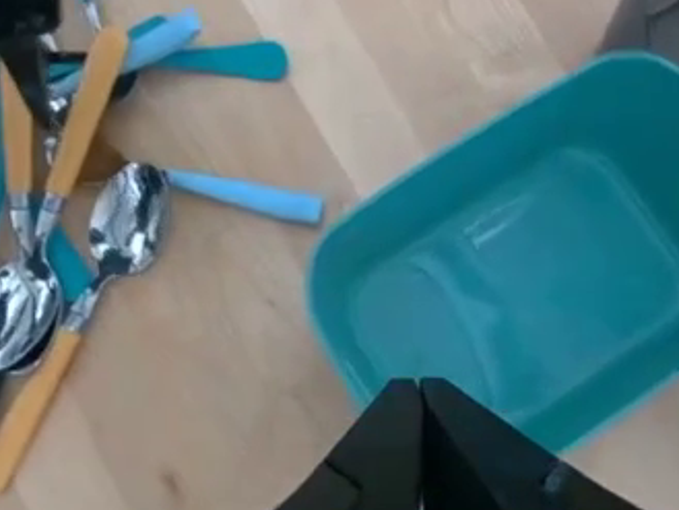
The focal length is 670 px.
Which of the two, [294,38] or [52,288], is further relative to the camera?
[294,38]

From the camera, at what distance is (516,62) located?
39.1 centimetres

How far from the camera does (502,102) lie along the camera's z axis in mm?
387

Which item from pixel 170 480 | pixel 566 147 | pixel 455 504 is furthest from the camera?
pixel 566 147

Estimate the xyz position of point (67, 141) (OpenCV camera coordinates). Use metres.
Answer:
(-0.146, -0.060, 0.364)

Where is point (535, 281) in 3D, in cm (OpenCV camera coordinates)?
(10.7, 1.5, 36.3)

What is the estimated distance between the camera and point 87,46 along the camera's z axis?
1.291 feet

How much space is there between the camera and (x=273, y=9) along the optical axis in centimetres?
39.8

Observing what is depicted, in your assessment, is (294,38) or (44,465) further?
(294,38)

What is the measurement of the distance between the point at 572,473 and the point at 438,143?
32.5 centimetres

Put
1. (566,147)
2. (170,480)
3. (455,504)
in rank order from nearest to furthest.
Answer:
(455,504), (170,480), (566,147)

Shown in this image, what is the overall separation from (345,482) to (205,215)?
31.9 centimetres

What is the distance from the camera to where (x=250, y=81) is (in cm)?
39.0

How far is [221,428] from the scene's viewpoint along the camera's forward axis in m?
0.353

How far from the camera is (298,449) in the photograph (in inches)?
13.80

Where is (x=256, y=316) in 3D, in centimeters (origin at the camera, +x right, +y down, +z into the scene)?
(-4.5, 3.4, 36.4)

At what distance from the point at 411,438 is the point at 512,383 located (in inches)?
11.33

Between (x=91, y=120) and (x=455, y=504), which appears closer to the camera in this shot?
(x=455, y=504)

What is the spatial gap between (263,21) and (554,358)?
9.91 inches

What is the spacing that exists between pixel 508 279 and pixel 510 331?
2.8 cm

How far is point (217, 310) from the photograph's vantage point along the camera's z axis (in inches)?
14.37

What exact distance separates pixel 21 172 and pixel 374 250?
0.195 m

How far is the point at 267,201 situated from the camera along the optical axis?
1.214 ft
